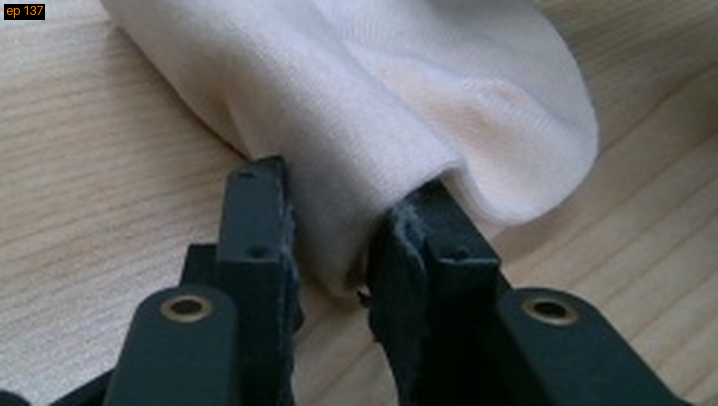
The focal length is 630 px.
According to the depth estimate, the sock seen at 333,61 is 95 millimetres from the camera.
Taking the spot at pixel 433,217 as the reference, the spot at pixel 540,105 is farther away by 58 millimetres.
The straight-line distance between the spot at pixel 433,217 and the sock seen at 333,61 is 30 millimetres.
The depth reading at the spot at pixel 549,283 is 126 millimetres.
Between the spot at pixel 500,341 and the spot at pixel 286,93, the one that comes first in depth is the spot at pixel 500,341.
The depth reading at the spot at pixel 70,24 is 124 millimetres.
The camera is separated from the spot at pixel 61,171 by 107 millimetres.
